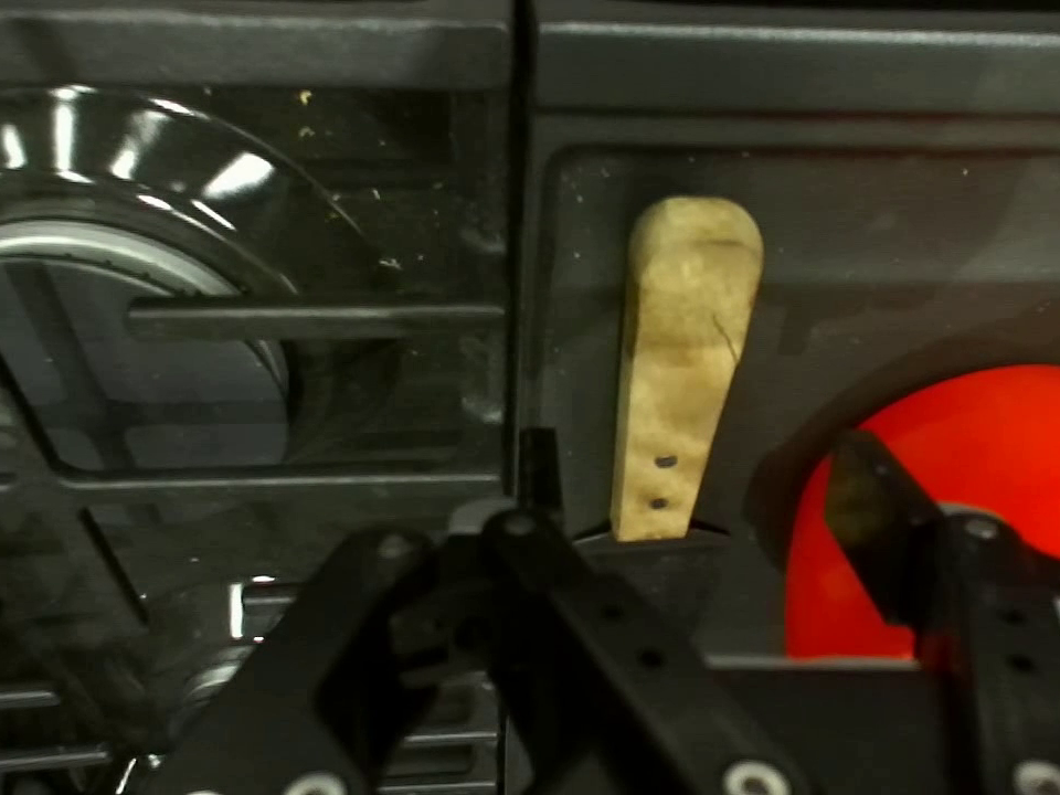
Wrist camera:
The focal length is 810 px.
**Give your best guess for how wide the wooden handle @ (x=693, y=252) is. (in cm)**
roughly 2.8 cm

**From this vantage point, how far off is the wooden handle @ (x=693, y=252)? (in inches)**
Looks like 7.0 in.

